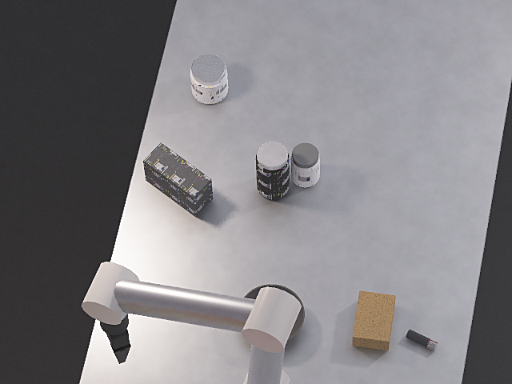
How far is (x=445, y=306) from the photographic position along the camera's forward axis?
4941 mm

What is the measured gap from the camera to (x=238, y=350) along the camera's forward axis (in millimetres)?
4899

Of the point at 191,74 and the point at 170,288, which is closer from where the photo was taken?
the point at 170,288

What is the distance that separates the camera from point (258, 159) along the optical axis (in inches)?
195.25

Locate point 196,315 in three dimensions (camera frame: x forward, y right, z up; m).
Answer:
(4.384, -0.118, -0.246)

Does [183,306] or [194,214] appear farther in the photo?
[194,214]

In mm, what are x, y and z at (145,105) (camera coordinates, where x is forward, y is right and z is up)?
(6303, -317, 248)

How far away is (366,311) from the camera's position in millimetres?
4887

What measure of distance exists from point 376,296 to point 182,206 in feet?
1.662

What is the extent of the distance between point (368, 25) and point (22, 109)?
138.1cm

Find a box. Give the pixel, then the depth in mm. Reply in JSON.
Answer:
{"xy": [374, 320], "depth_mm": 4876}

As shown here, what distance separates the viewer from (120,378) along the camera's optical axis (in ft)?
15.983

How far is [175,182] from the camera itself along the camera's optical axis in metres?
5.000

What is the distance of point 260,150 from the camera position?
4.970 m

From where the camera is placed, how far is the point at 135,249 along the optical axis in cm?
502.6

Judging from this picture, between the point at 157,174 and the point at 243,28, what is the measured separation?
490 millimetres

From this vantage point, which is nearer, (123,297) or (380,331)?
(123,297)

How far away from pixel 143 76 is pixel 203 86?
4.044ft
